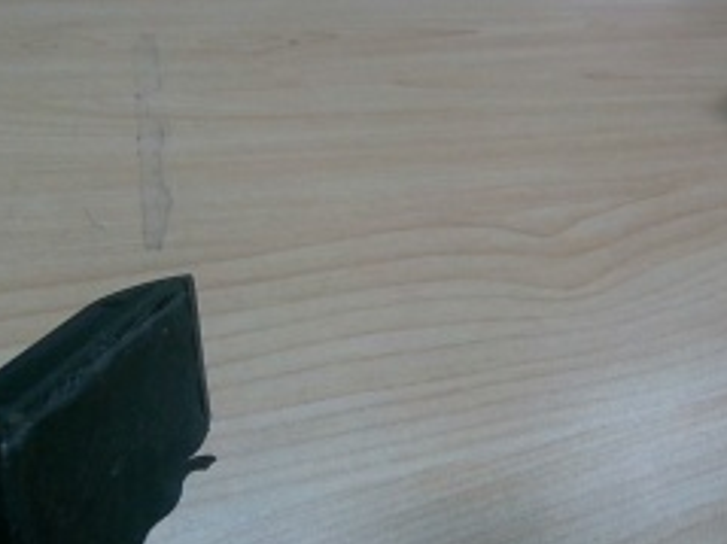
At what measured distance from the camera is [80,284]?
19.3 centimetres

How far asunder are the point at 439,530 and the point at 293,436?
0.040 meters

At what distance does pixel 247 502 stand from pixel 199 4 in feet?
0.896

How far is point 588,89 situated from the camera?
0.292 metres

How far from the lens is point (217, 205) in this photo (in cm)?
22.0

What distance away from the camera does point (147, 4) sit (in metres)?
0.337

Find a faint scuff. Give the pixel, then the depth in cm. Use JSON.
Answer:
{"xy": [150, 147], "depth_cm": 24.5}

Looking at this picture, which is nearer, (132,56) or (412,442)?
(412,442)

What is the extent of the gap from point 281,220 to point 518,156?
95 millimetres

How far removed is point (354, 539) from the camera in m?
0.138

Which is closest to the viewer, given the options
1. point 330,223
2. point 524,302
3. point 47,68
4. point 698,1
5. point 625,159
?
point 524,302

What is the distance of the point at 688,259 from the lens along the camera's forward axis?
0.205 metres

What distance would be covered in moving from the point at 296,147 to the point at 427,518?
150 millimetres

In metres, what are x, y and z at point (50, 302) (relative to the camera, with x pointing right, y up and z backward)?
(-0.081, -0.008, -0.187)

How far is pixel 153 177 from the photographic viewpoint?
23.1 cm

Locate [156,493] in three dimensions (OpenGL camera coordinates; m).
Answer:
(-0.024, -0.026, -0.081)

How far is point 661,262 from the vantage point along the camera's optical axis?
0.203m

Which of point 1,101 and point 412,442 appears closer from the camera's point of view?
point 412,442
